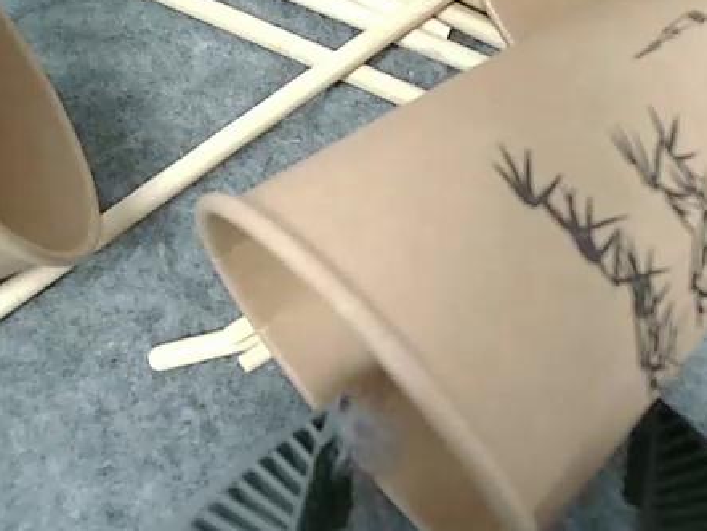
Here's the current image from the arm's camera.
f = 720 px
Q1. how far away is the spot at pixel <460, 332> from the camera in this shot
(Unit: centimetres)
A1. 7.9 cm.

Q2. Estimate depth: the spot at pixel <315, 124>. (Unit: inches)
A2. 6.9 in.

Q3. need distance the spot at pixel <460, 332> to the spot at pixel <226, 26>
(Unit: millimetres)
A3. 129 mm.

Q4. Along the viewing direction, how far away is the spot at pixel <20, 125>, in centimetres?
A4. 15.5 cm.

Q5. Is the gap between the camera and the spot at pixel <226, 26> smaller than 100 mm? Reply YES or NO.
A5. NO.

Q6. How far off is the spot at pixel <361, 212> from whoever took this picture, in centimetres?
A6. 8.4 cm.

